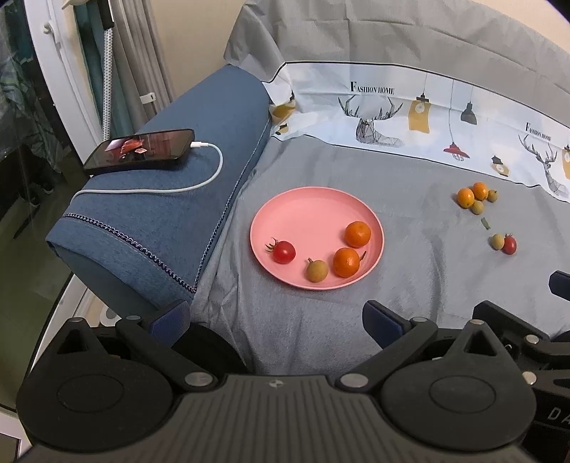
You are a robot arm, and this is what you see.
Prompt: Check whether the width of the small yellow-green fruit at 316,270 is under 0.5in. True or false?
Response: False

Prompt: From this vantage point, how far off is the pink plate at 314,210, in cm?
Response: Around 43.4cm

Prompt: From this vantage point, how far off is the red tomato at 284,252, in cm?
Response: Around 36.4cm

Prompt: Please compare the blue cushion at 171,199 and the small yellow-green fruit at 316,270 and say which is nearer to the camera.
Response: The blue cushion

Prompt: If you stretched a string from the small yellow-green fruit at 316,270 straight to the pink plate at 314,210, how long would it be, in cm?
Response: Around 12.6cm

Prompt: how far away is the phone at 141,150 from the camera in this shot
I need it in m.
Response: Around 0.305m

